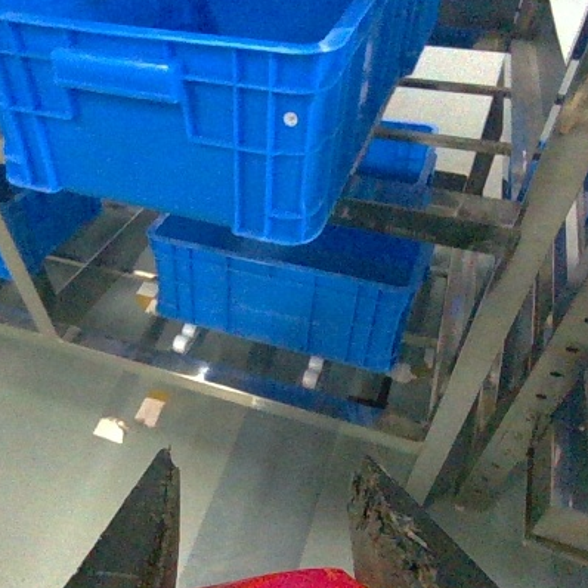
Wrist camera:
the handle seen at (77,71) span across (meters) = 0.03
